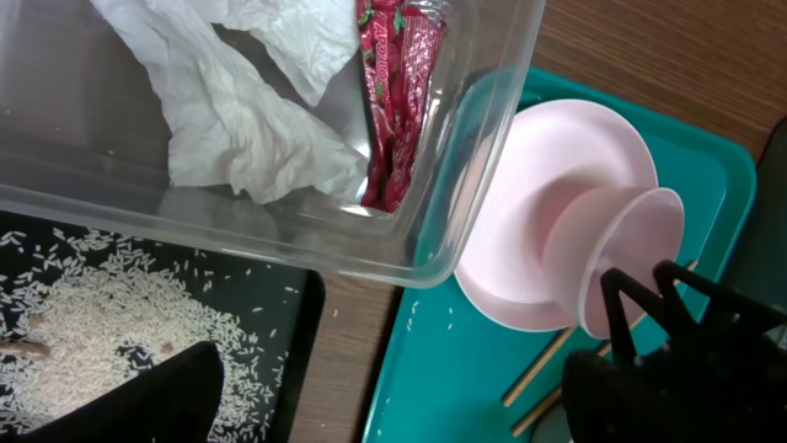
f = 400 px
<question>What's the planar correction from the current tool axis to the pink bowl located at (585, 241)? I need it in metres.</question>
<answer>To line the gripper up with the pink bowl located at (585, 241) in its own frame, it should move 0.135 metres to the right and 0.063 metres down.</answer>
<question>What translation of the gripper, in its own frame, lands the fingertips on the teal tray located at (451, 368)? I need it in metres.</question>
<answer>You'd move 0.050 metres to the right, 0.193 metres down and 0.183 metres forward.</answer>
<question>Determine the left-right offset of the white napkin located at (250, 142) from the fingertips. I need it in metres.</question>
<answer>About 0.086 metres to the left.</answer>
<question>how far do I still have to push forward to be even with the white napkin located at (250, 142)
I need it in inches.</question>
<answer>Approximately 6.5 inches.</answer>
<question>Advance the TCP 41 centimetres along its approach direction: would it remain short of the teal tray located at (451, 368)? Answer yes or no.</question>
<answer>no</answer>
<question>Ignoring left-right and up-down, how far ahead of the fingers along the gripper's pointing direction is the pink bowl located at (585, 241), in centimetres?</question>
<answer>Something like 17.5 centimetres.</answer>
